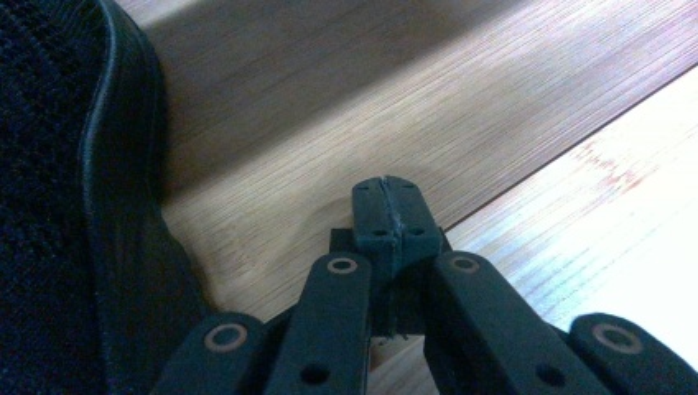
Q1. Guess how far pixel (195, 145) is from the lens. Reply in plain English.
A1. It's 13.6 cm away.

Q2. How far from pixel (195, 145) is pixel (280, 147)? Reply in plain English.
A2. About 3.4 cm, straight-line.

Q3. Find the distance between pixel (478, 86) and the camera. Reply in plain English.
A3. 13.2 cm, roughly.

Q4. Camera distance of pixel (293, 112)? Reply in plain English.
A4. It's roughly 13.7 cm from the lens.

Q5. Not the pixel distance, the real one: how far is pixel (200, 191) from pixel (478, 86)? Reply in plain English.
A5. Around 10.9 cm, point to point.

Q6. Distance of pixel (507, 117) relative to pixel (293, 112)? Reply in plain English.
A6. Roughly 7.8 cm in a straight line.

